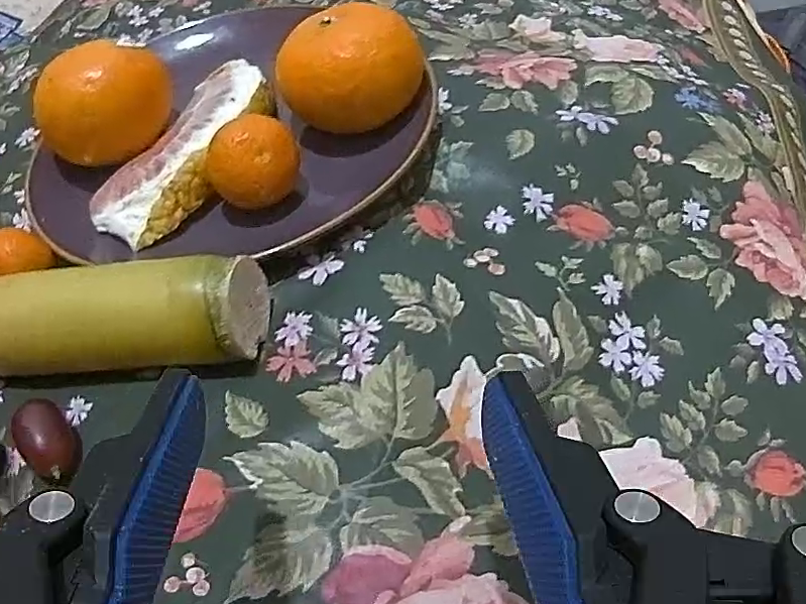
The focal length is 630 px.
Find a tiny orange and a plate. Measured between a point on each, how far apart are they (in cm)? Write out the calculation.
Tiny orange: pixel (253, 160), depth ≈ 22.6 cm
Plate: pixel (348, 173), depth ≈ 25.3 cm
Difference across the image ≈ 3.5 cm
Depth difference = 25.3 - 22.6 = 2.7 cm
Distance = sqrt(difference across the image^2 + depth difference^2) = sqrt(3.5^2 + 2.7^2) = 4.4 cm
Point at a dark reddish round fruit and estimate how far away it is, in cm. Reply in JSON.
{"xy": [45, 442], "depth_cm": 16.5}
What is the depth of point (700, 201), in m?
0.24
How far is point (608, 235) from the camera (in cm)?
23.1
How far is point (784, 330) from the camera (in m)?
0.19
